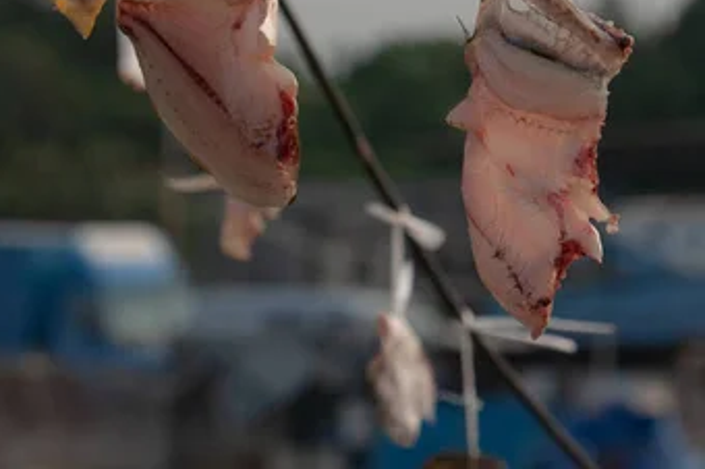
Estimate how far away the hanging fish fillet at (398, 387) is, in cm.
277.9
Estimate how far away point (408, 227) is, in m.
2.680
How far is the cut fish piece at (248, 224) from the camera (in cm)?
290.7
